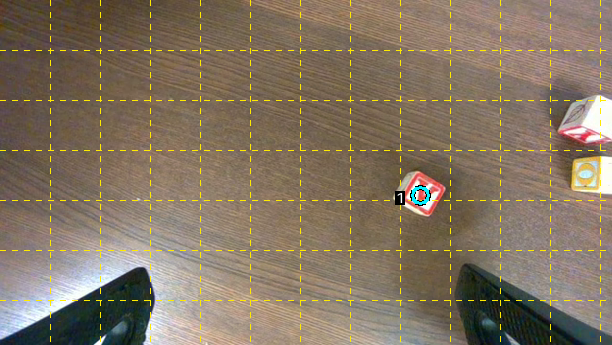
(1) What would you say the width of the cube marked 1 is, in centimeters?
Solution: 3.6 cm
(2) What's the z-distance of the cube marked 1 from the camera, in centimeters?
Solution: 27.1 cm
